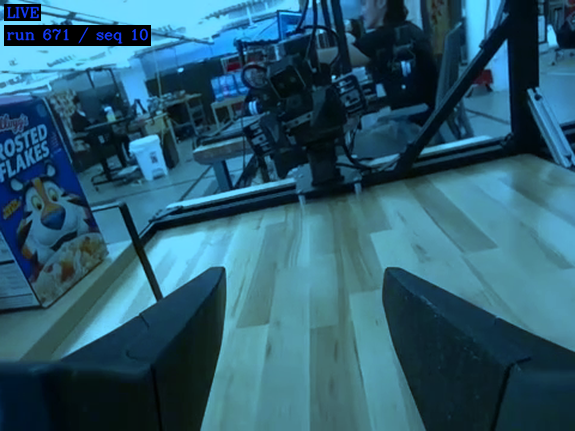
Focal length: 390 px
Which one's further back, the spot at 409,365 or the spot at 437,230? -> spot at 437,230
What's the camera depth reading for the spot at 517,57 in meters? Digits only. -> 0.657
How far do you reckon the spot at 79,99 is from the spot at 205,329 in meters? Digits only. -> 6.055
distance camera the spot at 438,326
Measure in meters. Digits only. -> 0.078
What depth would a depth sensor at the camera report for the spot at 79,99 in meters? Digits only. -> 5.187
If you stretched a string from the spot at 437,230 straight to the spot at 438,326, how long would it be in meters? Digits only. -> 0.475
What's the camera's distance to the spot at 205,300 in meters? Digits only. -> 0.082
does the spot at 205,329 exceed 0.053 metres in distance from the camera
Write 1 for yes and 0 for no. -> 1
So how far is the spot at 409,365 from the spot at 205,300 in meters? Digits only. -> 0.050
